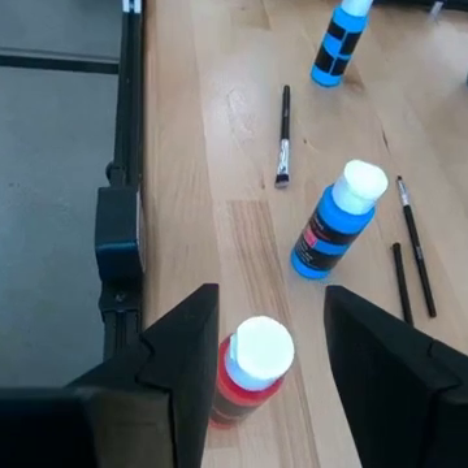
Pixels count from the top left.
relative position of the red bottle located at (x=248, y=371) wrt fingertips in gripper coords Left: 0.6 cm / down: 5.8 cm / forward: 4.5 cm
